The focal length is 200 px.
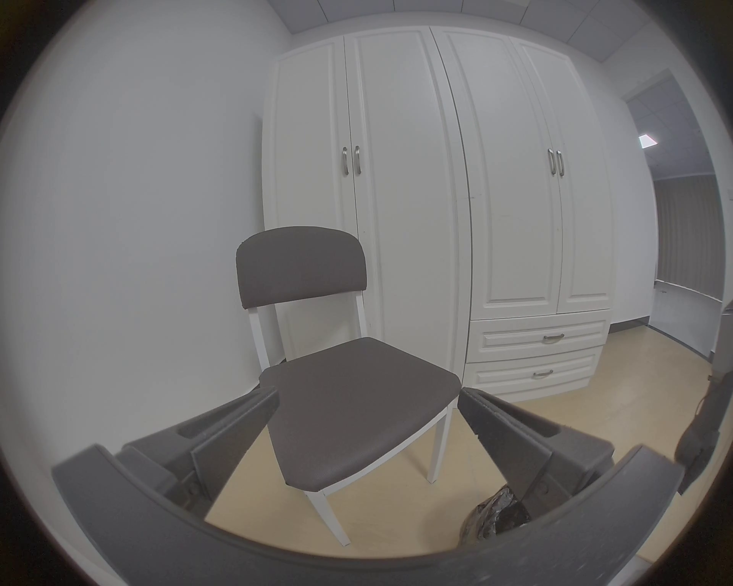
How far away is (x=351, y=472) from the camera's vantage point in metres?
0.219

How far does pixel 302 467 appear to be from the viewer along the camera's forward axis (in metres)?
0.211

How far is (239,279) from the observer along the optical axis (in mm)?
445

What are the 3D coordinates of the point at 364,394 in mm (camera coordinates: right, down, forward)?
(-4, 203, 373)

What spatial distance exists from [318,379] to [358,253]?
15.65 inches

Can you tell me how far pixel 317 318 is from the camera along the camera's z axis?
31.34 inches

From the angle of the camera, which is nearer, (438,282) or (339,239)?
(339,239)

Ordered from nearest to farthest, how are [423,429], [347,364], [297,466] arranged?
[297,466], [423,429], [347,364]

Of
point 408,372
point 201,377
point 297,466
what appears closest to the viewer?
point 297,466

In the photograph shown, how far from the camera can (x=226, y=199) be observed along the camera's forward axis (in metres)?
0.749

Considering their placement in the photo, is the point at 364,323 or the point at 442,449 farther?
the point at 364,323

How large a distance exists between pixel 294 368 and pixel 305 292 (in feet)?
0.688

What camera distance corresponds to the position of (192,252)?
23.67 inches

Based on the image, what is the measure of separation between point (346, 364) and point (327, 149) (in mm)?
746

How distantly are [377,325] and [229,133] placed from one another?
117.3 centimetres

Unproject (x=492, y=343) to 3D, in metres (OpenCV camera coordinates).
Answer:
(0.497, 0.198, 0.688)

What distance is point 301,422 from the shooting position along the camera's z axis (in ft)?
0.977

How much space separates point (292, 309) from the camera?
2.652 ft

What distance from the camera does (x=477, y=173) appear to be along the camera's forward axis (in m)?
0.568

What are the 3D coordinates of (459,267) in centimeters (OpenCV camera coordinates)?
(32.8, -9.3, 65.6)

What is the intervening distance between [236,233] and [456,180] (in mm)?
975

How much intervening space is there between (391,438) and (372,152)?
812 mm
